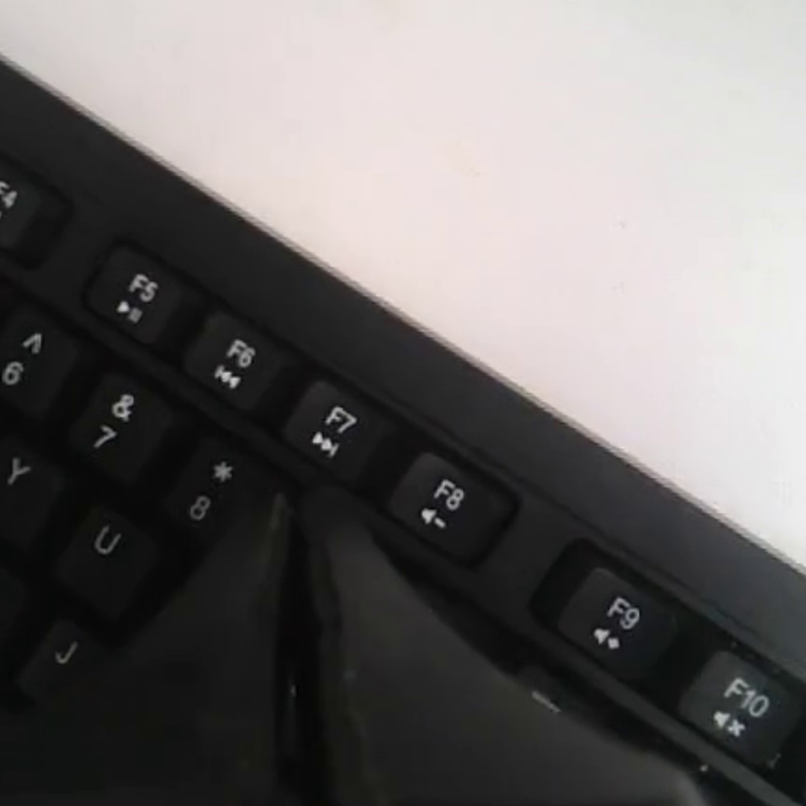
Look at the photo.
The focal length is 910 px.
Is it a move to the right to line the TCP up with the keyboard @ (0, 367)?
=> No
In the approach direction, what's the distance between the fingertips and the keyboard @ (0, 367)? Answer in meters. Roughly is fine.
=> The keyboard @ (0, 367): 0.04 meters.
